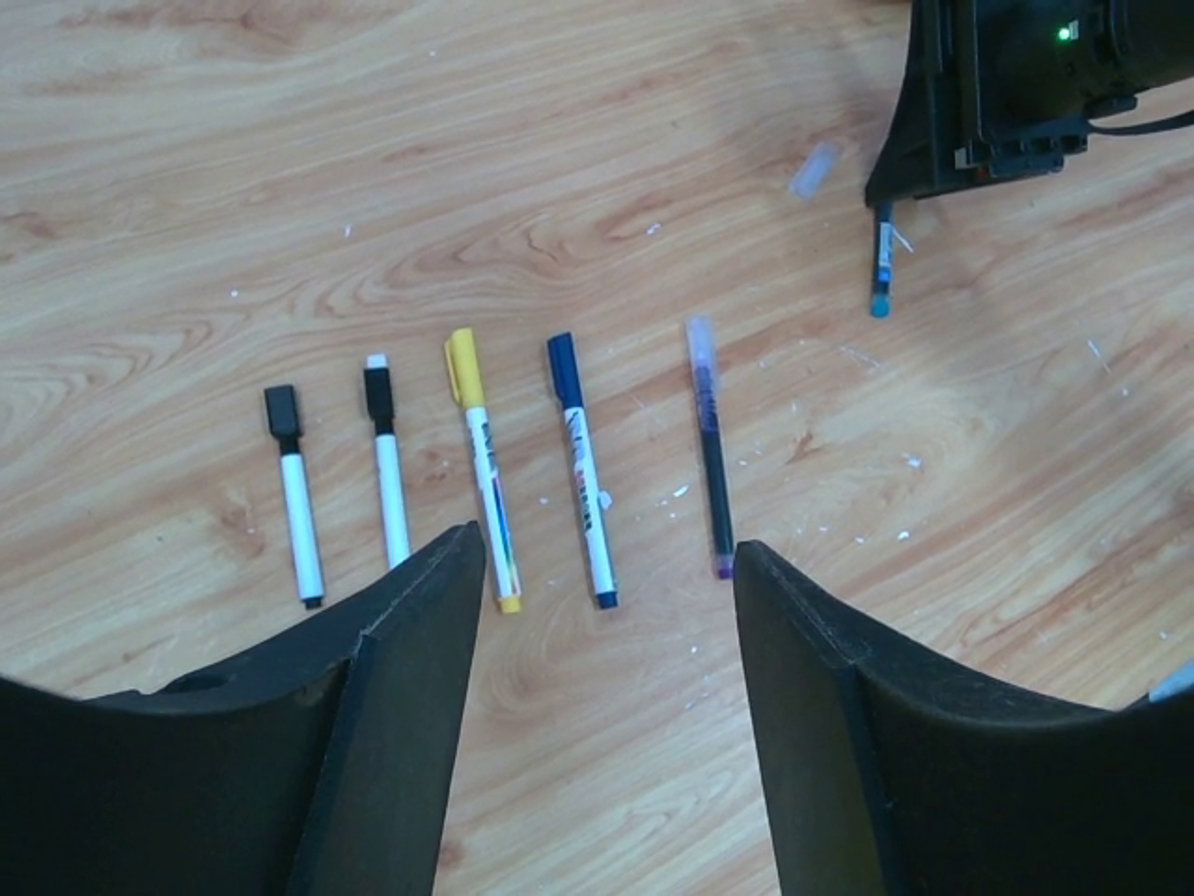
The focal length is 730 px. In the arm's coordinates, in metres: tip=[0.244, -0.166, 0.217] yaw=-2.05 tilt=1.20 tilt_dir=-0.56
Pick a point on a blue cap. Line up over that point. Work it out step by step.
Blue cap: at (581, 467)
Going straight down, the gripper lands at: (528, 628)
Gap right in the picture ≈ 0.021 m
Gap up in the picture ≈ 0.076 m
Picture right, in the arm's axes = (cos(yaw), sin(yaw)) = (cos(-2.05), sin(-2.05)) = (-0.461, -0.887)
Picture up, in the arm's axes = (-sin(yaw), cos(yaw)) = (0.887, -0.461)
Move = gap right × picture right + gap up × picture up = 0.021 × (-0.461, -0.887) + 0.076 × (0.887, -0.461) = (0.058, -0.054) m
Goal = tip + move = (0.244, -0.166) + (0.058, -0.054) = (0.302, -0.220) m
Length of the move = √(0.058² + (-0.054)²) = 0.079 m
Lined up before moving (within 0.02 m)? 0.079 ≥ 0.02, so no
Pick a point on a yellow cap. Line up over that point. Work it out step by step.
Yellow cap: at (465, 370)
Going straight down, the gripper lands at: (528, 628)
Gap right in the picture ≈ -0.039 m
Gap up in the picture ≈ 0.121 m
Picture right, in the arm's axes = (cos(yaw), sin(yaw)) = (cos(-2.05), sin(-2.05)) = (-0.461, -0.887)
Picture up, in the arm's axes = (-sin(yaw), cos(yaw)) = (0.887, -0.461)
Move = gap right × picture right + gap up × picture up = -0.039 × (-0.461, -0.887) + 0.121 × (0.887, -0.461) = (0.125, -0.021) m
Goal = tip + move = (0.244, -0.166) + (0.125, -0.021) = (0.369, -0.187) m
Length of the move = √(0.125² + (-0.021)²) = 0.127 m
Lined up before moving (within 0.02 m)? 0.127 ≥ 0.02, so no
